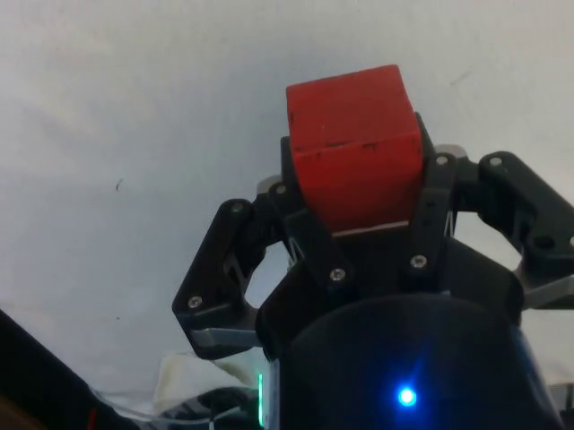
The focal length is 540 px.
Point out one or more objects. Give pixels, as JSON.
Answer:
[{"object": "cube", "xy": [353, 157]}]

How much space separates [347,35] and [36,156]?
0.282 metres

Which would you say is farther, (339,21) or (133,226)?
(133,226)

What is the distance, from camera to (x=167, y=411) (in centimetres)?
77.4

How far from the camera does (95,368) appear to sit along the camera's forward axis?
72.7cm

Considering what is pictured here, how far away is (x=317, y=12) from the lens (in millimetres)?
375

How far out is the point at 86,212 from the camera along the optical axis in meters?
0.519

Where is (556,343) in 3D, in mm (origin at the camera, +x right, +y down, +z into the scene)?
(314, 140, 646)

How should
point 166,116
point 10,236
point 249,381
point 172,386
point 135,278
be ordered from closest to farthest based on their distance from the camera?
point 166,116 → point 10,236 → point 135,278 → point 249,381 → point 172,386

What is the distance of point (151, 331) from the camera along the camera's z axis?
65.9 centimetres

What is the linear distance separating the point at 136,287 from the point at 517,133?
0.407 m

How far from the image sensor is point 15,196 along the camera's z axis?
506 mm

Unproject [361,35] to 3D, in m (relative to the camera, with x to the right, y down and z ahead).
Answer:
(0.051, -0.133, 0.386)

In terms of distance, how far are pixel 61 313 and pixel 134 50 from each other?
365 millimetres

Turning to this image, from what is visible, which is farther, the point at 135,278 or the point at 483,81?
the point at 135,278

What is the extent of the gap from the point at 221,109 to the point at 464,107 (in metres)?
0.189

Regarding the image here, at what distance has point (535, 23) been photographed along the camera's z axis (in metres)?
0.376

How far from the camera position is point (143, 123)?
17.46 inches
